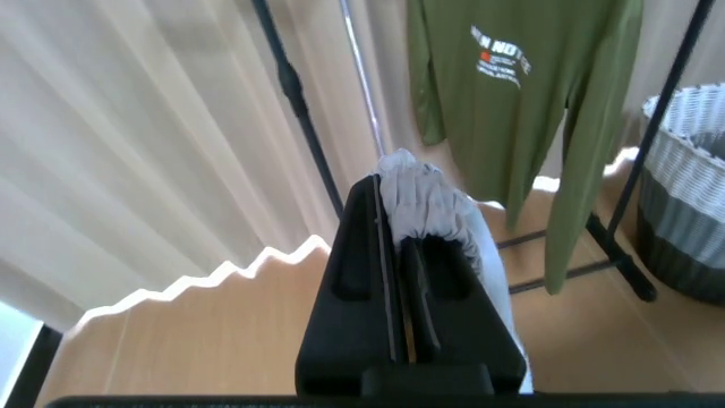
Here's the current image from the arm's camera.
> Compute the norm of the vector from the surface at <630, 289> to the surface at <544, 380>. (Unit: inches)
14.3 in
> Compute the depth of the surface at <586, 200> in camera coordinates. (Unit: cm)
62.5 cm
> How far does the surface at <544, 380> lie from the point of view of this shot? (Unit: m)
0.961 m
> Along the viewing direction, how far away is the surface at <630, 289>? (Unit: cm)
103.2 cm
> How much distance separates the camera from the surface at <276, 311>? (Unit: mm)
1235 mm
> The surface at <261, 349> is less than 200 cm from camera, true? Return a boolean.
true
